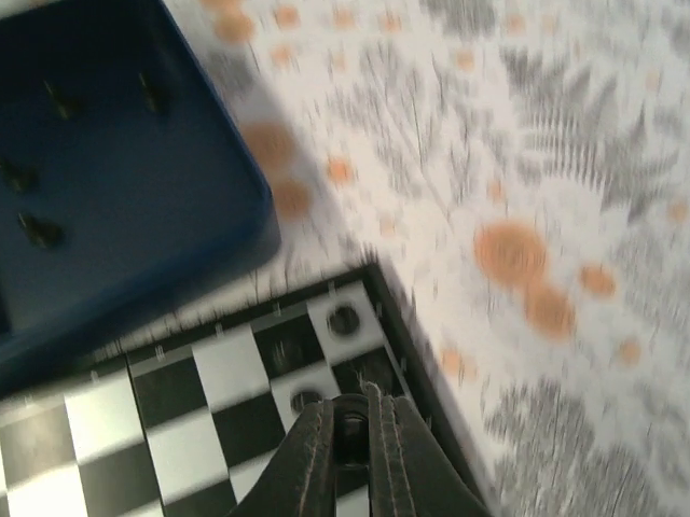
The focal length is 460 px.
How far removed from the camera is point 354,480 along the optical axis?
0.725 feet

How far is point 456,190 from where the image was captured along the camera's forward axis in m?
0.299

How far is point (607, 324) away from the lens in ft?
0.892

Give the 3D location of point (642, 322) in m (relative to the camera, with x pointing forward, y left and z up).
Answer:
(0.273, -0.178, -0.038)

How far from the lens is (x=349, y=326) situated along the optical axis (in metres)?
0.246

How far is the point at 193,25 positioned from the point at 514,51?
0.237m

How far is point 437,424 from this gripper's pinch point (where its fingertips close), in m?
0.151

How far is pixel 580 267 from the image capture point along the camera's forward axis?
28.4 cm

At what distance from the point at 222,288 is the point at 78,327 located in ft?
0.252

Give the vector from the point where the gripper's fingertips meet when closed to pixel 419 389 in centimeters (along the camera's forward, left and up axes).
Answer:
(14.3, -3.6, -3.3)

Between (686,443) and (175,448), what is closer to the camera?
(175,448)

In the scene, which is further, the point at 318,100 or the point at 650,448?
the point at 318,100

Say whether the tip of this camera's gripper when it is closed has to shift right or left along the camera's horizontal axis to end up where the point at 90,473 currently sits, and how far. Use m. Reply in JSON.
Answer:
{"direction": "left", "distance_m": 0.123}

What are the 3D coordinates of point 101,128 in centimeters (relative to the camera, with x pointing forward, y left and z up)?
(30.1, 15.8, 8.4)

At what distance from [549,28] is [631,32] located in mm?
65

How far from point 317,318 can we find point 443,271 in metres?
0.084

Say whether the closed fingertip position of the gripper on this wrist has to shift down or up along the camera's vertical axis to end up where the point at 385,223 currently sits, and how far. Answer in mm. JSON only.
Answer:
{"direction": "up", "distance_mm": 57}

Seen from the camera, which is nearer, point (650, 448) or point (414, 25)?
point (650, 448)

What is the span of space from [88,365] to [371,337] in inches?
5.72

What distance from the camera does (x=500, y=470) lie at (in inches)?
9.49

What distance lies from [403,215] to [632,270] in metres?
0.146

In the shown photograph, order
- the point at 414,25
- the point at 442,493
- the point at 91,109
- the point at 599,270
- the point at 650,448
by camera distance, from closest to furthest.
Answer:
1. the point at 442,493
2. the point at 650,448
3. the point at 599,270
4. the point at 91,109
5. the point at 414,25

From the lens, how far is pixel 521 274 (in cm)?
28.1

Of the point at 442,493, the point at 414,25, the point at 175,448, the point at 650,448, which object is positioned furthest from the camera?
the point at 414,25

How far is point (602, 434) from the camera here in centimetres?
25.0

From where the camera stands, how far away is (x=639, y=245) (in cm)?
29.1

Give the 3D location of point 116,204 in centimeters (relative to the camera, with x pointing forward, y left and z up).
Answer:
(28.3, 13.9, 3.3)
